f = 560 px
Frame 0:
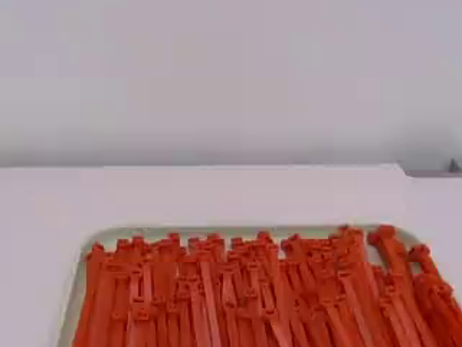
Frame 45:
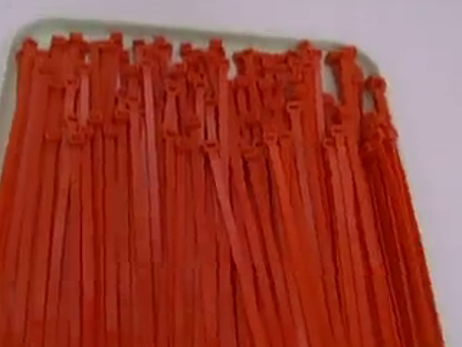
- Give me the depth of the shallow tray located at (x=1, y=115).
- 34 cm
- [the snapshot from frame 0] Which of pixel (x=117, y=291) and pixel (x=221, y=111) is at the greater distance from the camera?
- pixel (x=221, y=111)
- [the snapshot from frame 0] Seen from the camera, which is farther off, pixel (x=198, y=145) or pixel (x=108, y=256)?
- pixel (x=198, y=145)
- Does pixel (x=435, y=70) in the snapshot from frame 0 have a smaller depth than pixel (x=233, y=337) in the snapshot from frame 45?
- no
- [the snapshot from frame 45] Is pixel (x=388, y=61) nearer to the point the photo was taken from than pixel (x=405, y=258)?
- no
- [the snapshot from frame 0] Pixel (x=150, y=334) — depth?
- 34 cm
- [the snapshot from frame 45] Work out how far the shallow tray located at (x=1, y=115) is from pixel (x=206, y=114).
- 13 cm
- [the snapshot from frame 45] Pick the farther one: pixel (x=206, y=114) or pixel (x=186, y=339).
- pixel (x=206, y=114)
